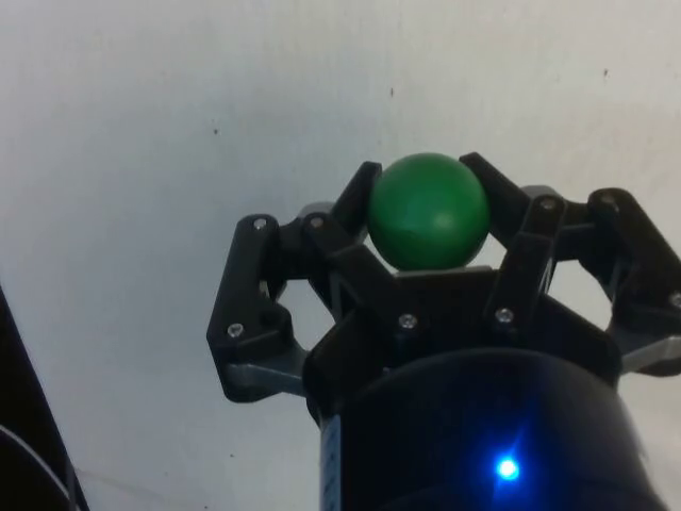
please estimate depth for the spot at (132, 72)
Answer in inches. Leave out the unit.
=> 15.7
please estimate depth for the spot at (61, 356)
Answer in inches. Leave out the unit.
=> 21.4
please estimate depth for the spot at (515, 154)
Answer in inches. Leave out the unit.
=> 16.4
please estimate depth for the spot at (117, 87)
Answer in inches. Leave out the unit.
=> 16.0
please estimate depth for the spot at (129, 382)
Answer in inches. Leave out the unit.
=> 22.0
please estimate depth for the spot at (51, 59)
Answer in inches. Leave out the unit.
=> 15.6
